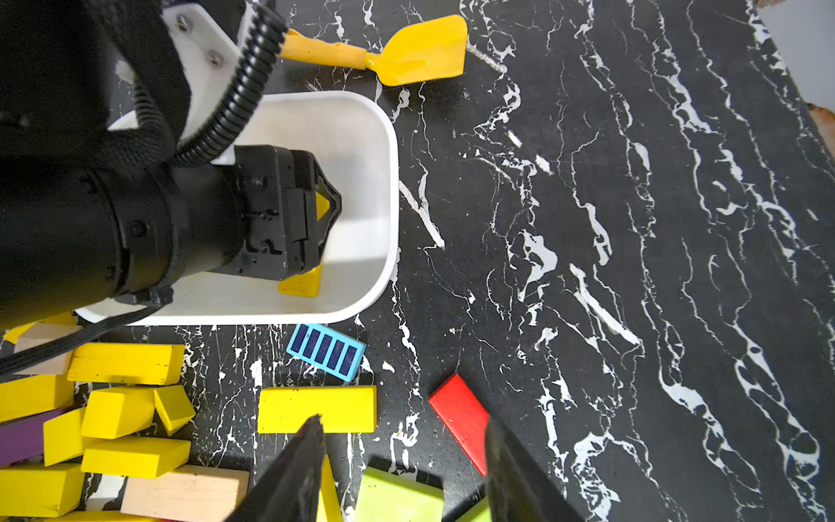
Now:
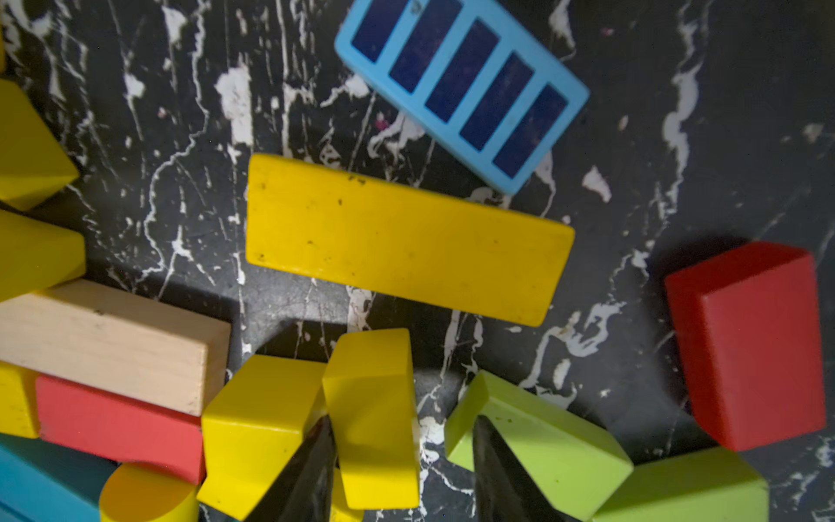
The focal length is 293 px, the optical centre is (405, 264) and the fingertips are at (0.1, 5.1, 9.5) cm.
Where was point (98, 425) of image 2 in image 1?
out of view
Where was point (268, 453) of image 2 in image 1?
out of view
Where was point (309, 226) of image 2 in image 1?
[280, 411]
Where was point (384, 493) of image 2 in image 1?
out of view
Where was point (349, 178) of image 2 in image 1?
[293, 390]
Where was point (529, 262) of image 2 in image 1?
[360, 404]
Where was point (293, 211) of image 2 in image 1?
[275, 407]
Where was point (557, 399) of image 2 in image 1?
[409, 475]
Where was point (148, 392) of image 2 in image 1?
[209, 517]
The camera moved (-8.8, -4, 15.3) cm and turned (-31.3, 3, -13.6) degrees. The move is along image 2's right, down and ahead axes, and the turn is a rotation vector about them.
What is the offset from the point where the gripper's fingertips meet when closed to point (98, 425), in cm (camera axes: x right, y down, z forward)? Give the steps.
Same point in image 1: out of view, so can't triangulate
Estimated depth: about 10.6 cm
Right of the camera: about -11.2 cm
Down from the camera: about 5.4 cm
From the fingertips = (right, down, depth) - fingertips = (-11.2, 5.4, 10.6) - (0.1, 5.1, 9.5) = (-11.3, 0.3, 1.1) cm
Between the fingers? no
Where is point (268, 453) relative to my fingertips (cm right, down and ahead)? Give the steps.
Same point in image 1: out of view, so can't triangulate
Estimated depth: about 8.7 cm
Right of the camera: about -4.1 cm
Down from the camera: about 5.3 cm
From the fingertips = (right, down, depth) - fingertips = (-4.1, 5.3, 8.7) - (0.1, 5.1, 9.5) = (-4.2, 0.2, -0.8) cm
Between the fingers? maybe
